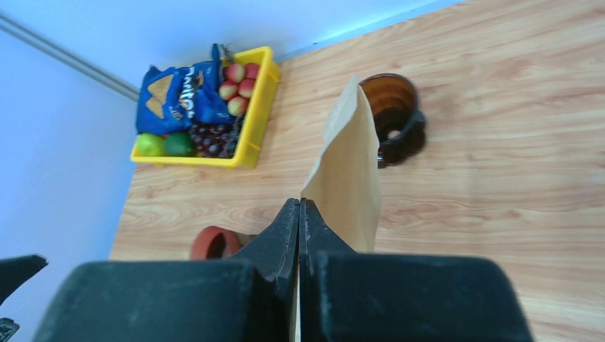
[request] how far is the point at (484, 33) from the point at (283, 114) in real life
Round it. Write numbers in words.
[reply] Thirty-five centimetres
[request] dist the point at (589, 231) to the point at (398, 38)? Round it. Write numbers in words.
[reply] Thirty-seven centimetres
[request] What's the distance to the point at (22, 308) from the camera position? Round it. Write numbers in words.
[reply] Sixty-five centimetres
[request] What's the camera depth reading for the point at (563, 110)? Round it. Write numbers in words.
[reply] Thirty-five centimetres
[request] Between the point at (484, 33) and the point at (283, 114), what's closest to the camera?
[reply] The point at (484, 33)
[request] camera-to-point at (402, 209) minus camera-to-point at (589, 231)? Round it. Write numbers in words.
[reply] Eleven centimetres
